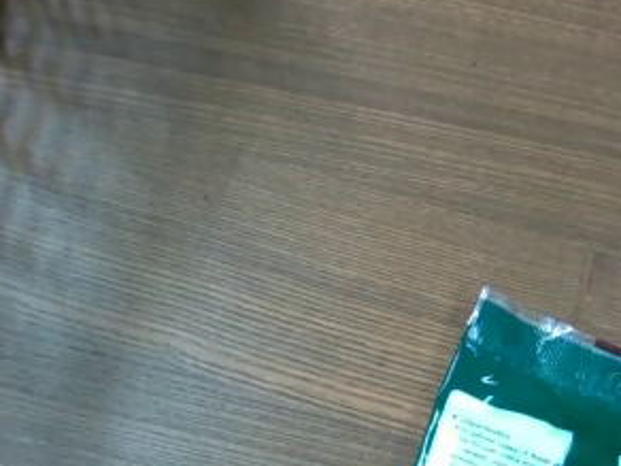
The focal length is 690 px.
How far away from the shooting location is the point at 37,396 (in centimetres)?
28.8

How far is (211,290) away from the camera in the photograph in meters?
0.300

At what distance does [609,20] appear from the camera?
13.25 inches

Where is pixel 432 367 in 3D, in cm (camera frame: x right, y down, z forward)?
(5.2, 5.7, 28.6)

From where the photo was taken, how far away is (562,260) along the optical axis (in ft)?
0.979

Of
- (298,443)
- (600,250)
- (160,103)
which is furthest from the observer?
(160,103)

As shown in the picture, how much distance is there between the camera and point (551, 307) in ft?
0.958

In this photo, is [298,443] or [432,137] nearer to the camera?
[298,443]

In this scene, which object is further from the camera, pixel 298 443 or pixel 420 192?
pixel 420 192

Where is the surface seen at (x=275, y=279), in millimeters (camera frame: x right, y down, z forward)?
(-15, 21, 300)

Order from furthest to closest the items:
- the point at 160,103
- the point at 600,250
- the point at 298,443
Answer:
the point at 160,103 → the point at 600,250 → the point at 298,443

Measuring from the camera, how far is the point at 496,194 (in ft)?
1.015

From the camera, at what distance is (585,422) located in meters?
0.266

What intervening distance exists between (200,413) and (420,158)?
0.148 m

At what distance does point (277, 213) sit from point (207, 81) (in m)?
0.073

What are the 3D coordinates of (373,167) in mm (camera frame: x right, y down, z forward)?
(29, -29, 316)

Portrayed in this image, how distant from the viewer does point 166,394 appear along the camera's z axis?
0.286 meters

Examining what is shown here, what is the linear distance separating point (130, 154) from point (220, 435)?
0.433 ft

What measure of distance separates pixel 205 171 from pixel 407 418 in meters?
0.141

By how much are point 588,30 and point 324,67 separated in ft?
0.426

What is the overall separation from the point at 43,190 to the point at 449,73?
7.59 inches

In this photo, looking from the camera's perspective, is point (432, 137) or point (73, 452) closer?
point (73, 452)

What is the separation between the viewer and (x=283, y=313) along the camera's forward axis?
296 mm
